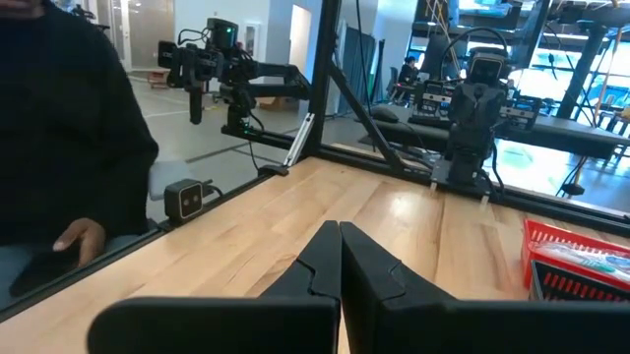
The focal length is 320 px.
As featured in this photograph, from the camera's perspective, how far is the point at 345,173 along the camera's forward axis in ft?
2.38

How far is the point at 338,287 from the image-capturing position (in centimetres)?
6.5

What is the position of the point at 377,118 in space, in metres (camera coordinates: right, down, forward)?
(0.224, -0.213, 1.110)

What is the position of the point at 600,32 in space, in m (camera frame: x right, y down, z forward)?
(1.047, -0.535, 1.160)

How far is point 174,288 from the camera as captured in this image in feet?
1.06

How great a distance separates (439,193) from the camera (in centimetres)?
69.3

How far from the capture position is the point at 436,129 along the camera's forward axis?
1.06 metres

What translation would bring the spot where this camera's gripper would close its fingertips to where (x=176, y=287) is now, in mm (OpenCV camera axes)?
(-148, 91, 215)

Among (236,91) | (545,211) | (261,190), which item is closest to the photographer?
(261,190)

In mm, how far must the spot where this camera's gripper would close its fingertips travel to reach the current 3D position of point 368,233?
389

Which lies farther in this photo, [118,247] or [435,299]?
[118,247]

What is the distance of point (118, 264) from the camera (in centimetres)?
34.3

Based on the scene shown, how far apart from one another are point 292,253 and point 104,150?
0.35 meters

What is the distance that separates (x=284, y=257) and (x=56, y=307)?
8.88 inches

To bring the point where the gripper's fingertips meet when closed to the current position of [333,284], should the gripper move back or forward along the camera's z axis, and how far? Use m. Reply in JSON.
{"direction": "back", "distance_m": 0.044}

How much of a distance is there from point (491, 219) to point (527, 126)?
182 mm

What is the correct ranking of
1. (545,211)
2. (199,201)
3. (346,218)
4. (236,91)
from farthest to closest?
(236,91), (545,211), (346,218), (199,201)

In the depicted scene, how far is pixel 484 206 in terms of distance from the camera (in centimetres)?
66.0

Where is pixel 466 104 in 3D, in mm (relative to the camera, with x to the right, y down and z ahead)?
(248, -122, 516)

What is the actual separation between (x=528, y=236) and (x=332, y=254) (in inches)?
18.14

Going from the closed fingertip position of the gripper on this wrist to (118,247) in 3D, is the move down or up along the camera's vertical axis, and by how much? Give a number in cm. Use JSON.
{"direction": "down", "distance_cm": 5.9}

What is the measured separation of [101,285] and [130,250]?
6.0 centimetres

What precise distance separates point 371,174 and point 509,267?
355mm

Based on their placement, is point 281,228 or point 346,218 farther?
point 346,218

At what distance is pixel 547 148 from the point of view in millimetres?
1048

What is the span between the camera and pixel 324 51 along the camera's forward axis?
0.73 metres

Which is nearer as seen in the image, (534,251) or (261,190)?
(534,251)
